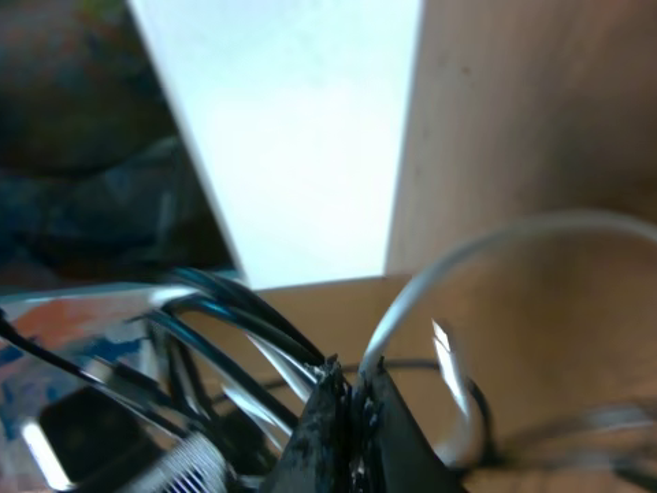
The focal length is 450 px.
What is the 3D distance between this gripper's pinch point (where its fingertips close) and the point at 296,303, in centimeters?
104.0

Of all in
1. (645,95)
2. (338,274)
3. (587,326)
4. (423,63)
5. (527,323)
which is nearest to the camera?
(645,95)

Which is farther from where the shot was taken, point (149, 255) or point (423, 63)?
point (149, 255)

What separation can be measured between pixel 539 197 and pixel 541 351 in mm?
119

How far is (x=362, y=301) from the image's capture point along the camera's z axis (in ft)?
3.68

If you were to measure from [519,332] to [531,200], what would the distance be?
0.381ft

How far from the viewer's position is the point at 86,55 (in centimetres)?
109.1

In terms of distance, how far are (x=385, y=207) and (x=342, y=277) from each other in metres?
0.30

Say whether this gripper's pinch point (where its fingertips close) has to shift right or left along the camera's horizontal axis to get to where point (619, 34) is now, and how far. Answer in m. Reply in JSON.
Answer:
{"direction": "right", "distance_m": 0.149}

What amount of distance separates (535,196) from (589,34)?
4.48 inches

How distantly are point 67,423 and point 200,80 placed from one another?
1.772 ft

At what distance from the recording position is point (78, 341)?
112.0cm

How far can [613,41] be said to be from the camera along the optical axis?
0.751ft

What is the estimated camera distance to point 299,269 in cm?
111.0

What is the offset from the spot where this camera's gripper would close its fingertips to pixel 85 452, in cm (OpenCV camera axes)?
(-11.8, 6.3, 11.8)

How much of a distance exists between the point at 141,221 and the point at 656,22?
1.28 meters

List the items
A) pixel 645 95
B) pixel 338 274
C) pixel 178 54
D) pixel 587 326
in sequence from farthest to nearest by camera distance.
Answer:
pixel 338 274 > pixel 178 54 > pixel 587 326 > pixel 645 95

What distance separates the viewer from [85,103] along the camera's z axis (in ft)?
3.95

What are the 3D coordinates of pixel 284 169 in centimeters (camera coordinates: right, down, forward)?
(-7.9, -13.9, 80.4)

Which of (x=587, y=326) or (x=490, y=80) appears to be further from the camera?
(x=490, y=80)

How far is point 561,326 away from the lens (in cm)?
30.7

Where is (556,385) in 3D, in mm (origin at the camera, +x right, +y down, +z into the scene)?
(168, 102, 321)

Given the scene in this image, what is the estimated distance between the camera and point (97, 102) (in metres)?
1.20

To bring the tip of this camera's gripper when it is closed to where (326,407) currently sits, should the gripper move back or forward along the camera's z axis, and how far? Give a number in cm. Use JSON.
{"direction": "back", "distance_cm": 1.9}

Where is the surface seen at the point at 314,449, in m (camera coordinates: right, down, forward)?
(-0.002, 0.029, 0.063)

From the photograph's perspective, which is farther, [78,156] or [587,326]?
[78,156]

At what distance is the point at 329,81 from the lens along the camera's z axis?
2.136 feet
